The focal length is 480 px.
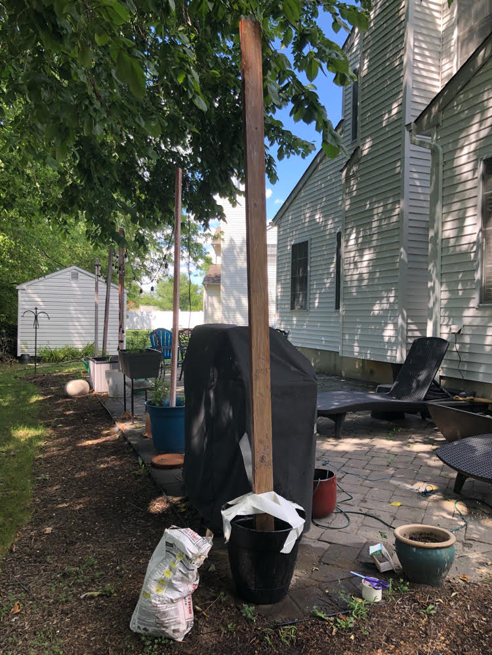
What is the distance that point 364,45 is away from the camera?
31.7 feet

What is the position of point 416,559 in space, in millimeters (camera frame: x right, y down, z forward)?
(934, 1272, 2621)

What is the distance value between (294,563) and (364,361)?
786 centimetres

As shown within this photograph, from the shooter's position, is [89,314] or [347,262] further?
[89,314]

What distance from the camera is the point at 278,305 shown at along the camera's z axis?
13.8 metres

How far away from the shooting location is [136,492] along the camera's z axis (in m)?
4.13

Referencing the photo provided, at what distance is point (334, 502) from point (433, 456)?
2051 millimetres

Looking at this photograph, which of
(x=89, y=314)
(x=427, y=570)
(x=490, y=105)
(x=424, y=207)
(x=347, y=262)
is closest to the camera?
(x=427, y=570)

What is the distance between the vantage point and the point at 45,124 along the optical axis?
10.0 ft

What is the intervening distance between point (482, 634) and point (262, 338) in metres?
1.74

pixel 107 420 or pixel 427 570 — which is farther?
pixel 107 420

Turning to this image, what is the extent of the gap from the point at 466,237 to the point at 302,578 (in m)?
5.60

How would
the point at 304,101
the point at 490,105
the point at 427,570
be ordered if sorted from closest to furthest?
the point at 427,570 < the point at 304,101 < the point at 490,105

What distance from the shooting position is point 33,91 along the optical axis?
2986 millimetres

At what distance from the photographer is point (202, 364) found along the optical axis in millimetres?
3473

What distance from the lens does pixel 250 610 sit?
7.79 ft

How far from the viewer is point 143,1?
277cm

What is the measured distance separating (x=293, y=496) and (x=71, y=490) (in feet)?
7.63

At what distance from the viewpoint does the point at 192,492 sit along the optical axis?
3.43 m

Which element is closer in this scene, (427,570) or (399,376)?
(427,570)

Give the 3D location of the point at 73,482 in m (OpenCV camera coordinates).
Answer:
(-1.60, 1.44, 4.46)

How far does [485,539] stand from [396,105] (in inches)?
305

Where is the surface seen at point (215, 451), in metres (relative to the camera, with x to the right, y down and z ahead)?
(-0.19, 0.79, 3.05)
